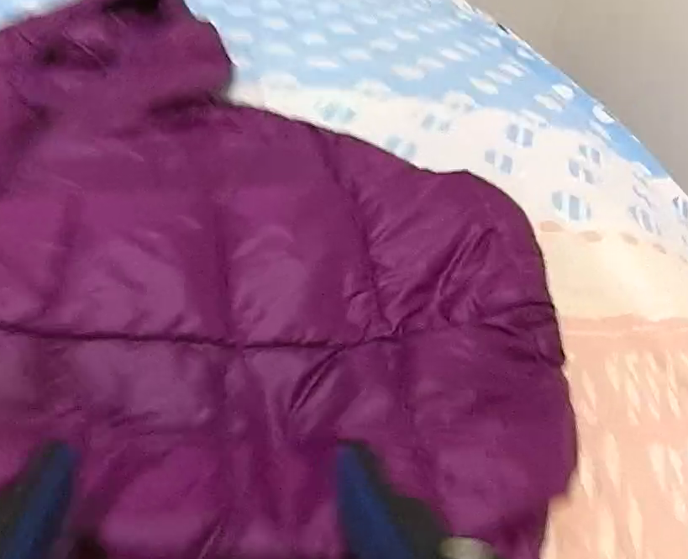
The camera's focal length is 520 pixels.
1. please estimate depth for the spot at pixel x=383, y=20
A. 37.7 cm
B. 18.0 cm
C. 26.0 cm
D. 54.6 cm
D. 54.6 cm
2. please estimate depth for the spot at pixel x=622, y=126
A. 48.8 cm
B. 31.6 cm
A. 48.8 cm
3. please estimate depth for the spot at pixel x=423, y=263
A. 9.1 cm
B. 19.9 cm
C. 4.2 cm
B. 19.9 cm
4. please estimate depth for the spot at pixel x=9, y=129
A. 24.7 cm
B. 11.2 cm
A. 24.7 cm
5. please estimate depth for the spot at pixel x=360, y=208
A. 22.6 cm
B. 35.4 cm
A. 22.6 cm
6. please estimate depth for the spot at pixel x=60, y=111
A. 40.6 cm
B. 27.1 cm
B. 27.1 cm
